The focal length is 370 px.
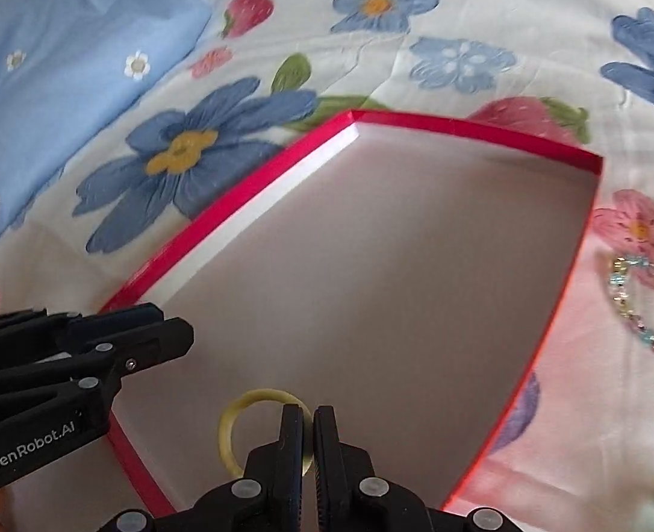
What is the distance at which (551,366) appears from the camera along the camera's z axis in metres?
0.134

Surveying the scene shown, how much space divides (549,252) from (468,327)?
0.223 ft

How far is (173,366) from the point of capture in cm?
18.8

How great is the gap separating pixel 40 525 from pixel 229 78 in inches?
20.02

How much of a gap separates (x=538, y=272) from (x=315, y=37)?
41.4 cm

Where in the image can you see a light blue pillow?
(12, 57)

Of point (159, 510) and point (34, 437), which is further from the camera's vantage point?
point (159, 510)

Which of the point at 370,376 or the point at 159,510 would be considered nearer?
the point at 159,510

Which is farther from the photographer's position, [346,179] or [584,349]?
[346,179]

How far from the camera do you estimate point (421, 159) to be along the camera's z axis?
260mm

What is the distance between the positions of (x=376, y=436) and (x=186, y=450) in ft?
0.291

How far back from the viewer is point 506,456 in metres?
0.113

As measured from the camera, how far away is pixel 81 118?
44.8cm

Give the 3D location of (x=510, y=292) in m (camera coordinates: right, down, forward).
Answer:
(0.089, 0.010, 0.165)

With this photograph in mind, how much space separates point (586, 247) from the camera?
0.172 m

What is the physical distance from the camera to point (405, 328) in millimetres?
168

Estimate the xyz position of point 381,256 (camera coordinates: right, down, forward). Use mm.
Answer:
(30, -6, 206)

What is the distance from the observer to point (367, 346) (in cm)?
16.6

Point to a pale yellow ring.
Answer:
(231, 416)
